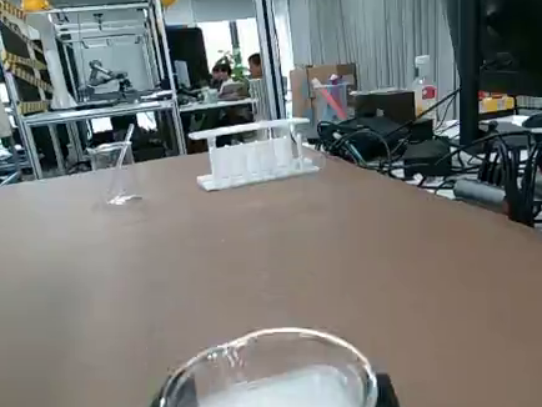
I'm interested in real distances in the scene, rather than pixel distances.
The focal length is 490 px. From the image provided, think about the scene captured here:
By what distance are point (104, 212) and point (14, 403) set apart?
50.7 cm

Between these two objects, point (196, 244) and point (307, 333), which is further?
point (196, 244)

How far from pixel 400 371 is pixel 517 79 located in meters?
0.867

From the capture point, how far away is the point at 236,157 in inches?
35.26

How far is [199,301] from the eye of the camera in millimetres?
441

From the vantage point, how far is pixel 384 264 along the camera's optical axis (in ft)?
1.540

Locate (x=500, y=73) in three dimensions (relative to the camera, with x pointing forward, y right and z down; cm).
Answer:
(101.1, 49.3, -28.1)

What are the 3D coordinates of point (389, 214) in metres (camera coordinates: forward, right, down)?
(0.618, 0.153, 0.014)

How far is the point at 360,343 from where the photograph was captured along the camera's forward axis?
339 millimetres

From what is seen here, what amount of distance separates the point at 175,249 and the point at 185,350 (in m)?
0.240

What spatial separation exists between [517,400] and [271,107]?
1.127 meters

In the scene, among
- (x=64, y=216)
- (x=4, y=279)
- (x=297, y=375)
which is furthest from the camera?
(x=64, y=216)

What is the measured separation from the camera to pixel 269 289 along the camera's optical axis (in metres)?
0.447

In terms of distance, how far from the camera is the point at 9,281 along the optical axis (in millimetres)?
555

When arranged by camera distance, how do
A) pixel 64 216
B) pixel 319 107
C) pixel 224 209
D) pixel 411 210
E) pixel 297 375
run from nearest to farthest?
pixel 297 375 < pixel 411 210 < pixel 224 209 < pixel 64 216 < pixel 319 107

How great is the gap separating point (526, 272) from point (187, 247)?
0.372 metres

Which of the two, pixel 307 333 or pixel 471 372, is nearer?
pixel 307 333

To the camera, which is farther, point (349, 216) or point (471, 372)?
point (349, 216)

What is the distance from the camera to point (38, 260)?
0.615 metres

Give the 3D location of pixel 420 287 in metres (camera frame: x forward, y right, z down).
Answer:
(0.409, 0.130, 0.073)

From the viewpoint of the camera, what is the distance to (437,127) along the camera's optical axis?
1.159m

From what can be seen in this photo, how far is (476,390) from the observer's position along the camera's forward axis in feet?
0.897

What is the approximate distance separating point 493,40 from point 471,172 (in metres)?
0.378
